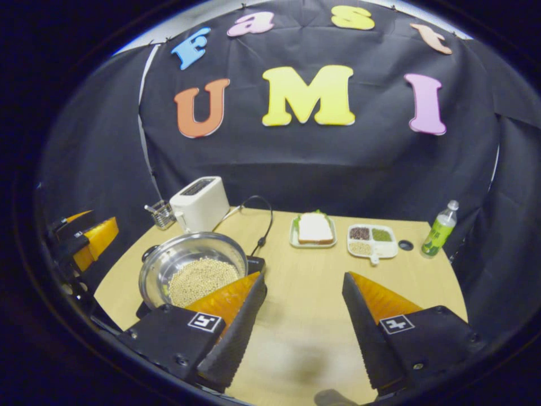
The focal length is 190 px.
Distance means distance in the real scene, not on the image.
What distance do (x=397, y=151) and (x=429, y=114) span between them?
24.3 cm

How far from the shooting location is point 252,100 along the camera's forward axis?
2.066ft

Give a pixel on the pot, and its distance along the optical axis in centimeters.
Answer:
(190,268), 41.7 centimeters

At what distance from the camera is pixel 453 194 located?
512 millimetres

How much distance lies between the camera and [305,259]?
1.631 ft

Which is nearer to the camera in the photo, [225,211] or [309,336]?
[309,336]

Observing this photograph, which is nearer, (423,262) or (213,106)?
(423,262)

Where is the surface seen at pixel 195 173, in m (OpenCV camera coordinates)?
(-0.389, -0.170, 0.870)

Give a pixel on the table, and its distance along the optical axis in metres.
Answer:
[302,316], 0.332 metres

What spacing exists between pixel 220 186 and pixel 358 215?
61.4cm

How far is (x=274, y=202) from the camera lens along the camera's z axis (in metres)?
0.840

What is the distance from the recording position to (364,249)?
1.538 feet

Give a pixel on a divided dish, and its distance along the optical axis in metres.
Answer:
[371,240], 0.493 metres

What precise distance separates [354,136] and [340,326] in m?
0.698

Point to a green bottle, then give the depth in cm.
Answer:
[439,230], 32.1 cm

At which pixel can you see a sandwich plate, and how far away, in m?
[313,230], 0.551 m

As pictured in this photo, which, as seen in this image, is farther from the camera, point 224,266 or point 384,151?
point 384,151

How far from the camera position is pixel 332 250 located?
0.511 m

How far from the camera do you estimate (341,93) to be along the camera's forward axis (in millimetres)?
536

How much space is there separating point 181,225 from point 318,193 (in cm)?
56.4

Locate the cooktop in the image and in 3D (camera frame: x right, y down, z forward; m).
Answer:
(255, 264), at (-0.042, 0.173, 0.433)

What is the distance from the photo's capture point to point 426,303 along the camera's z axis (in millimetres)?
252

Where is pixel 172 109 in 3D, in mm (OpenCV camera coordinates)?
(-530, -527, 708)
